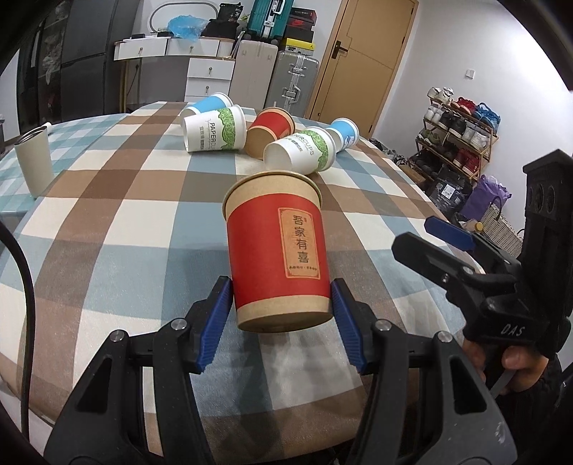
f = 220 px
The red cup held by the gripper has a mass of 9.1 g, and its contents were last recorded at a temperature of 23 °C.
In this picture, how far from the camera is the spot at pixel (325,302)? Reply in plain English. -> About 109 millimeters from the camera.
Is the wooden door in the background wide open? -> No, the wooden door appears to be closed.
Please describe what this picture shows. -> A gripper with blue tips holds a red cup above a table with a checked covering, with several other cups on the table and luggage, a door and a shoe rack in the background.
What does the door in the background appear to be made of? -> Light brown wood
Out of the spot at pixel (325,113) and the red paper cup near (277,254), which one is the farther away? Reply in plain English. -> I'd go with the spot at pixel (325,113).
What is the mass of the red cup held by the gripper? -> The mass of the red cup is 9.1 g.
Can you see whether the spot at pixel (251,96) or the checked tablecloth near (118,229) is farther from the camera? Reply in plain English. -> I'd go with the spot at pixel (251,96).
